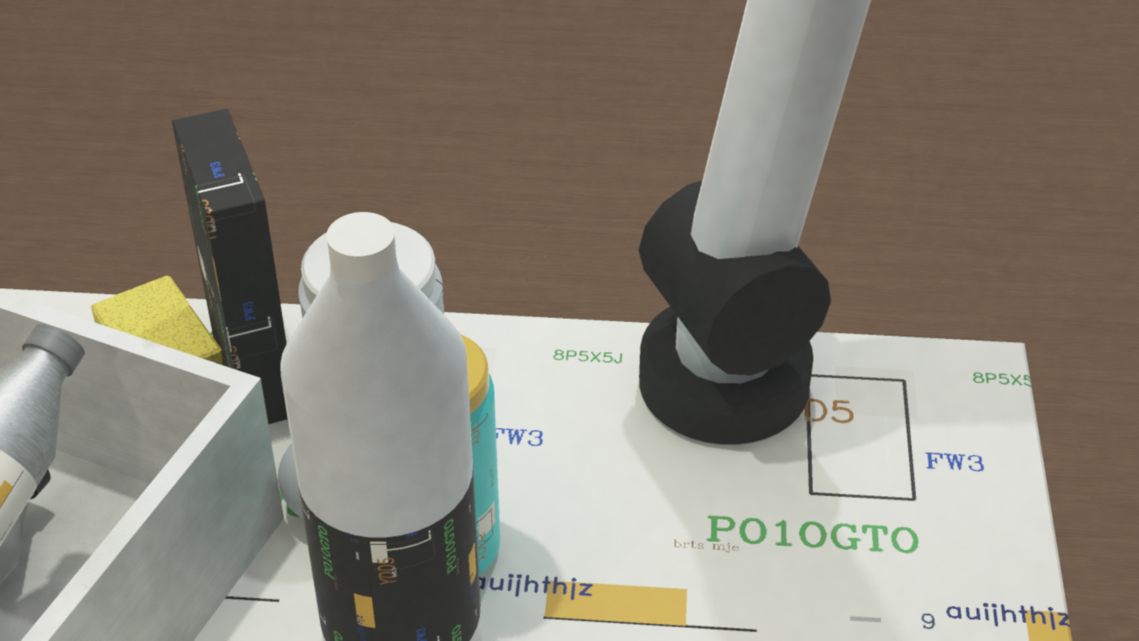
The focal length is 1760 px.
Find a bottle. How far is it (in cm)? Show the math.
Location: (383, 449)
Endpoints: (291, 433), (469, 423)
Apparent size = sqrt((469 - 291)^2 + (433 - 423)^2) = 178 px
Real size: about 8.5 cm
Distance = focal length * real size / apparent size = 1760 * 8.5 / 178 = 84.0 cm
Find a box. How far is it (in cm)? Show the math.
Location: (233, 250)
Endpoints: (209, 112), (268, 424)
Apparent size = sqrt((268 - 209)^2 + (424 - 112)^2) = 318 px
Real size: about 20.1 cm
Distance = focal length * real size / apparent size = 1760 * 20.1 / 318 = 111.2 cm
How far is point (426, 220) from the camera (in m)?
2.22
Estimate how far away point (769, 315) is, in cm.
104.7
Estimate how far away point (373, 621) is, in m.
0.90
